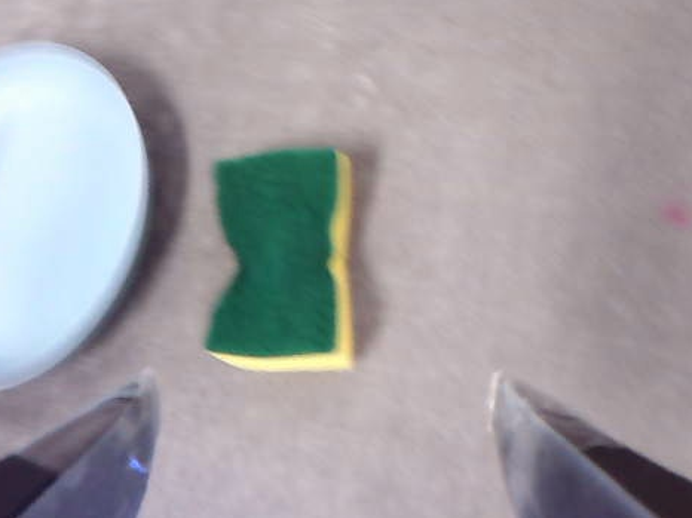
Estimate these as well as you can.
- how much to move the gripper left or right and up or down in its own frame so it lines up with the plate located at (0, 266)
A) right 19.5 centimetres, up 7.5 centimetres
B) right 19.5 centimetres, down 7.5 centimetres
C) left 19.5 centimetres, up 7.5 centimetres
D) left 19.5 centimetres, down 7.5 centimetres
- D)
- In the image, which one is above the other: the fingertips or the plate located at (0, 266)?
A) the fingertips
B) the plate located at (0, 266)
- B)
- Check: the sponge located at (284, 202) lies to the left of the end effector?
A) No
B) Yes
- B)
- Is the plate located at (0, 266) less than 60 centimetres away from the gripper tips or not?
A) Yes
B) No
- A)
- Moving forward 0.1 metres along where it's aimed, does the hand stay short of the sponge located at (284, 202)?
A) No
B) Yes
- B)
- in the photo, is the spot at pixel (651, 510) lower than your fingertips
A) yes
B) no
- A)
